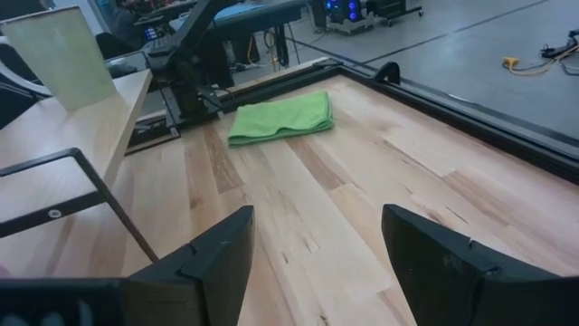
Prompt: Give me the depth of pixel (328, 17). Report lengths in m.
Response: ~4.66 metres

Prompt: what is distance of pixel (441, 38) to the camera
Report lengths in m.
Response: ~3.39 metres

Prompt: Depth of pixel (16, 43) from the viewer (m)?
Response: ~0.36 metres

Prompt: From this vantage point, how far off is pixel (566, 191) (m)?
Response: ~0.30 metres

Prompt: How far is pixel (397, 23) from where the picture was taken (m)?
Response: ~4.30 metres

